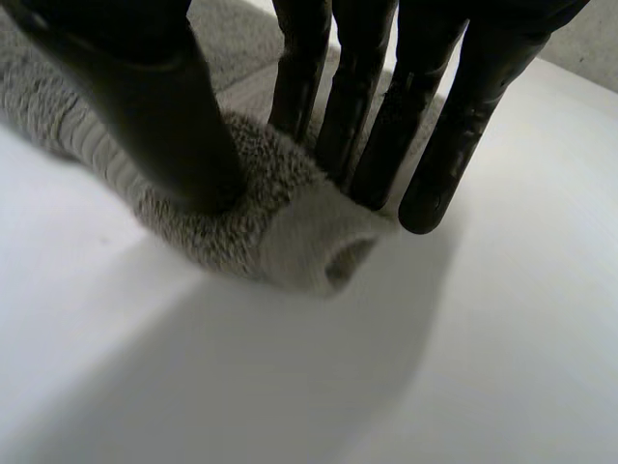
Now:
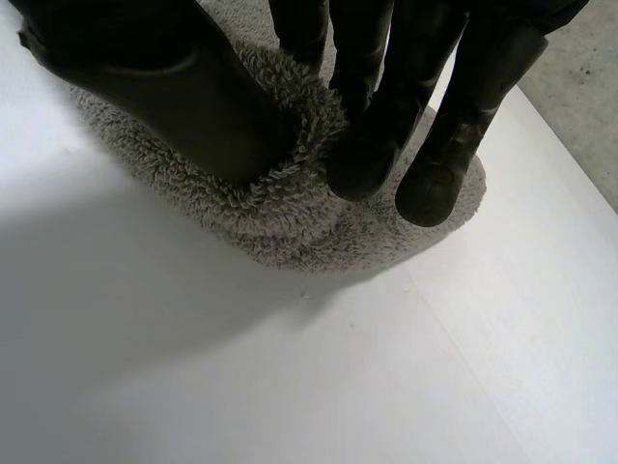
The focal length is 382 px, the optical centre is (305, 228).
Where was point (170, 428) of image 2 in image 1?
out of view
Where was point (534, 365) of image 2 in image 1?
[499, 235]
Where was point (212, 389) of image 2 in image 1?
out of view
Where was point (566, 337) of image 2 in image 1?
[540, 197]
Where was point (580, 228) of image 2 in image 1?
[535, 96]
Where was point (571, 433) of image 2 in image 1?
[575, 294]
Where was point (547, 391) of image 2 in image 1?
[527, 257]
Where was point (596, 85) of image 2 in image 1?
out of view
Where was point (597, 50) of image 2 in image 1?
out of view
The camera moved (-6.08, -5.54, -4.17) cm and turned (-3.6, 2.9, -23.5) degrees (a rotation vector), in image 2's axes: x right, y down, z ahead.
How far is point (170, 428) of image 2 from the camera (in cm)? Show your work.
In image 1: out of view, so can't triangulate
Depth: about 10.6 cm
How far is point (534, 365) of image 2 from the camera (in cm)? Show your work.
In image 1: (499, 235)
Lens distortion: small
Without the rotation = (499, 235) rotated by (3.6, -2.9, 23.5) degrees = (461, 283)
Shift in y = 283 - 365 = -82 px
Pixels from centre = 283 - 228 = 55 px
Depth = (focal length * move down - pixels from centre * move ahead) / shift = (382 * (-5.54) - 55 * (-4.17)) / (-82) = (-2116.28 - (-229.35)) / (-82) = -1886.93 / (-82) = 23.0 cm
